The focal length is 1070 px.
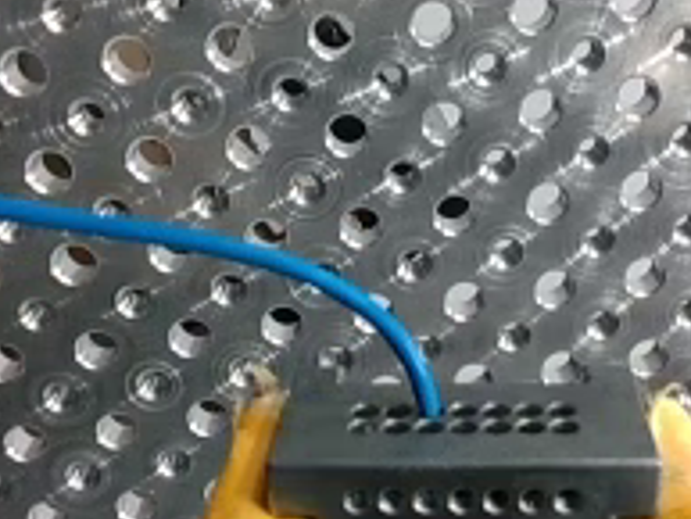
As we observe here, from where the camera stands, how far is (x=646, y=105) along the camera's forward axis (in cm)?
21.8

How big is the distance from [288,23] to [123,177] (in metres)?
0.046

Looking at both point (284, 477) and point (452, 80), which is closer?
point (284, 477)

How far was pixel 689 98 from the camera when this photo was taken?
21.8 cm

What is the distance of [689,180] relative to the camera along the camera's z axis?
224 mm

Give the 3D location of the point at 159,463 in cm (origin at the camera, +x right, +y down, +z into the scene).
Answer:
(-4.2, 4.6, 24.8)

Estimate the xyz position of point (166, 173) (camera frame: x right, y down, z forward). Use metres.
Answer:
(-0.036, -0.017, 0.224)

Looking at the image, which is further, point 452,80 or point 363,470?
point 452,80

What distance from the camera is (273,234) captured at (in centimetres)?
23.0

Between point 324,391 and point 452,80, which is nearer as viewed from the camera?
point 324,391

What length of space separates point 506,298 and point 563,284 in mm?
13

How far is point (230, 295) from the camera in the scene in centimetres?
23.5

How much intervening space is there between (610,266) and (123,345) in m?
0.107

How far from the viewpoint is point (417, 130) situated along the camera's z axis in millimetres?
221

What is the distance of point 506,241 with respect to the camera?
23.2 centimetres

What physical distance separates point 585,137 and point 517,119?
0.049ft

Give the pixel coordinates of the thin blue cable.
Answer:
(44, 209)

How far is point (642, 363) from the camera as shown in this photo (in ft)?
0.789
